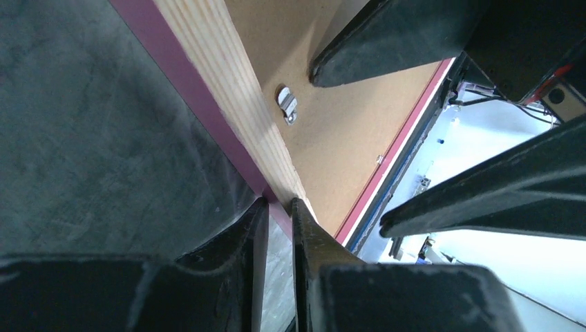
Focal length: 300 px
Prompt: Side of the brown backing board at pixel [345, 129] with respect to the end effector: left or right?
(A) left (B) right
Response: (B)

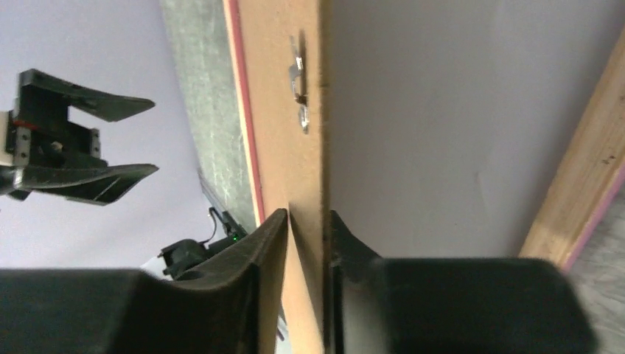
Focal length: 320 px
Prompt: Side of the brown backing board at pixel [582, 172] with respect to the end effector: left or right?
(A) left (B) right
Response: (B)

